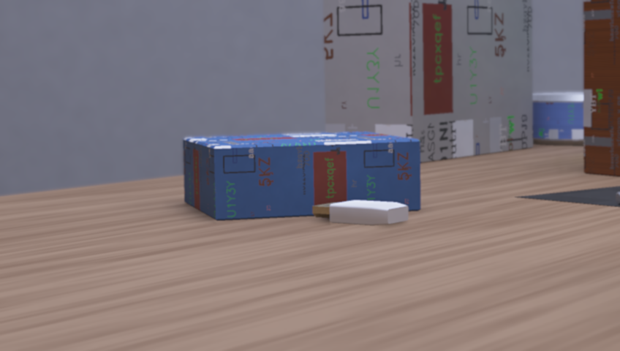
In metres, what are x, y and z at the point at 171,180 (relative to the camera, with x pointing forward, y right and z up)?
(0.696, -0.072, -0.003)

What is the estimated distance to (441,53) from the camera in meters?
0.797

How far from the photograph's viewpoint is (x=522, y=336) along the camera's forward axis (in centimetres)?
28.6

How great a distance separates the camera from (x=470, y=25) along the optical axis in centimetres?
82.4

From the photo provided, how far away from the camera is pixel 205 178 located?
20.75 inches

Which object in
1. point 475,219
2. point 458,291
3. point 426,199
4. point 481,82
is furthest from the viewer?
point 481,82

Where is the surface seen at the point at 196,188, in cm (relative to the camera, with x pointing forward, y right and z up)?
(54.9, -4.7, -0.5)

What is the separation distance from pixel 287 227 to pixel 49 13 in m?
2.735

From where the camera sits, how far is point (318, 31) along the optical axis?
10.408 feet

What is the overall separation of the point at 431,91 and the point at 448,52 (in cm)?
3.1

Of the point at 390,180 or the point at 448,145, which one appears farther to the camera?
the point at 448,145

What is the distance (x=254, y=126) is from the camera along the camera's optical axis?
318.0 cm

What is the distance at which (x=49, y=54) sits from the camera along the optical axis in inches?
123.38

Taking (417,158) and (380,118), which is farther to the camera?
(380,118)

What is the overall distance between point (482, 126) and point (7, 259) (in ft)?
1.547

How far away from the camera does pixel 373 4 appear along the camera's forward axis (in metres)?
0.783

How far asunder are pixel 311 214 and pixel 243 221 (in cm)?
2.9
